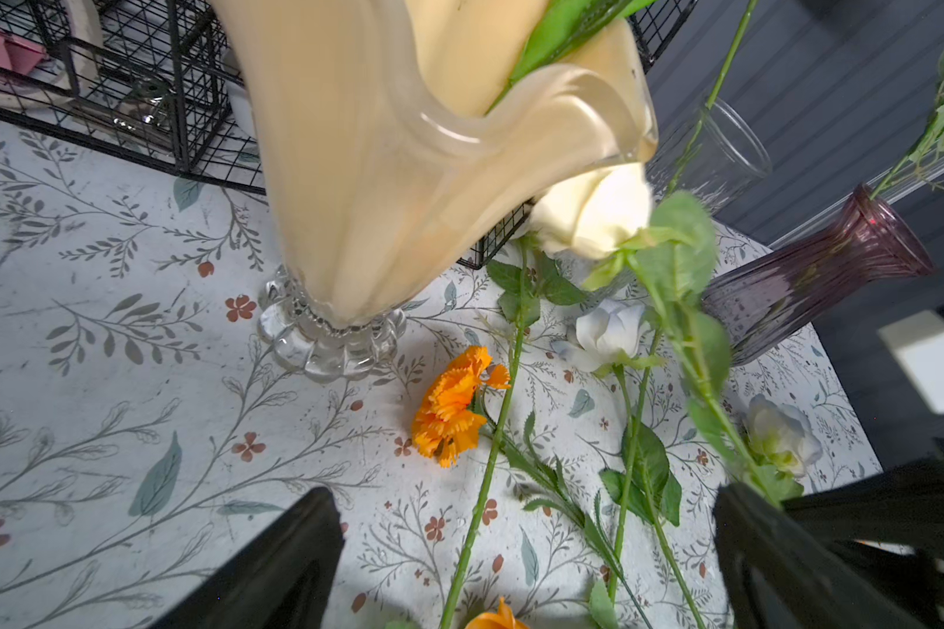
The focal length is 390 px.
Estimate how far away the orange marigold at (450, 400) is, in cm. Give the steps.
Actual span ≈ 3.9 cm
Endpoints: (429, 389), (486, 419)
Apparent span = √((486 - 429)² + (419 - 389)²) = 64 px
Depth = focal length · actual span / apparent span = 390 · 3.9 / 64 = 23.8 cm
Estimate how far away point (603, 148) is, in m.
0.12
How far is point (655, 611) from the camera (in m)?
0.29
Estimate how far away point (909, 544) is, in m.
0.18
